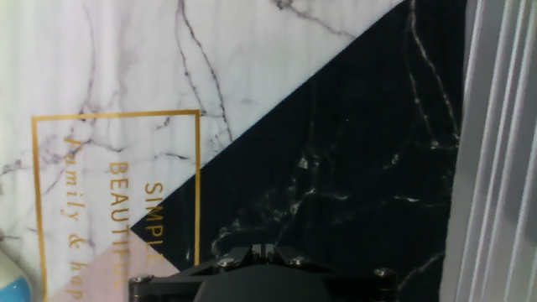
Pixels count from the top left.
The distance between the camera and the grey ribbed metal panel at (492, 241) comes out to 527 mm.
